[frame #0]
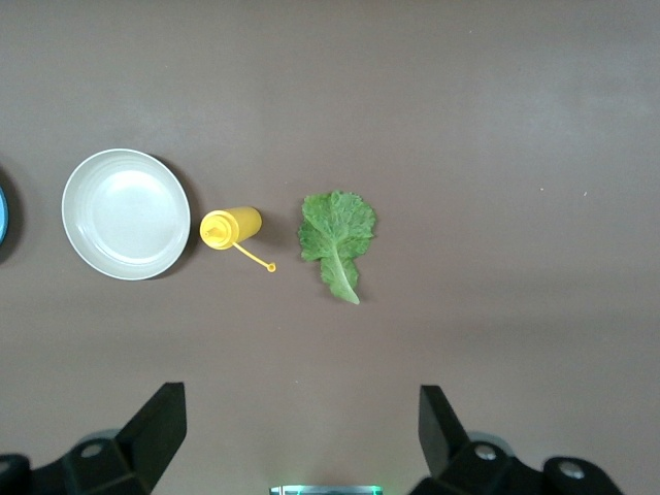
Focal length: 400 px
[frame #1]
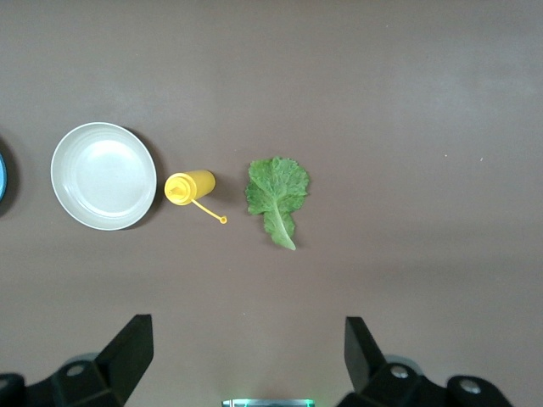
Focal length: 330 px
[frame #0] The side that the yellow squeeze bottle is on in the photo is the left.
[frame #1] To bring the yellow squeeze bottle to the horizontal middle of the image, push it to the right.
